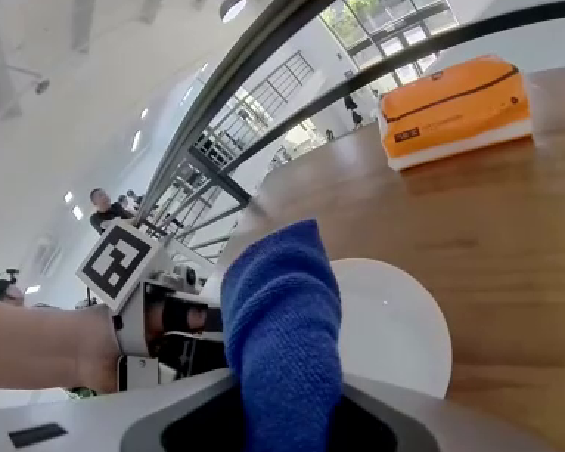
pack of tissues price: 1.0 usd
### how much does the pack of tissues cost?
the pack of tissues costs 1.0 usd.

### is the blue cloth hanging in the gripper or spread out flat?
bunched up in the gripper

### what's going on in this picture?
a gripper is holding a blue cloth over a white plate on a wooden table, with an orange pack nearby and a bright, airy room behind.

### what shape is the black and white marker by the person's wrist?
square

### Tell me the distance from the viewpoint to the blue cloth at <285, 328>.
Approx. 72 mm

